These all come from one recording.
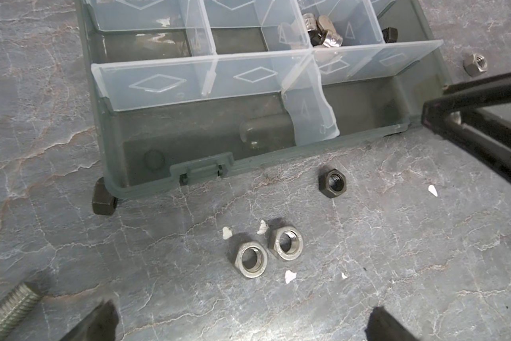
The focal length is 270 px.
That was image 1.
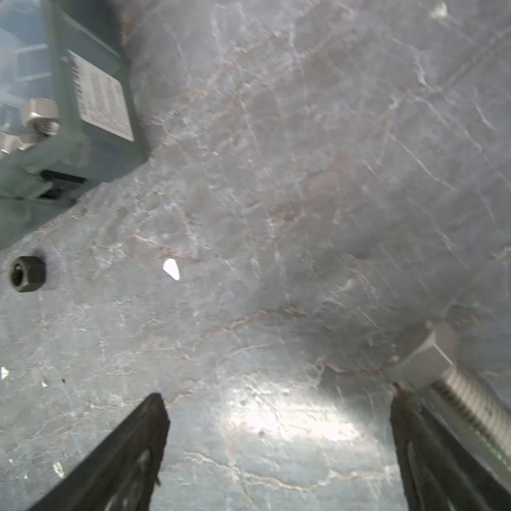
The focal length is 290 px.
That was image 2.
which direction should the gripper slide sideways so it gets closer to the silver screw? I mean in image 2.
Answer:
right
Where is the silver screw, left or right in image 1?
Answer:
left
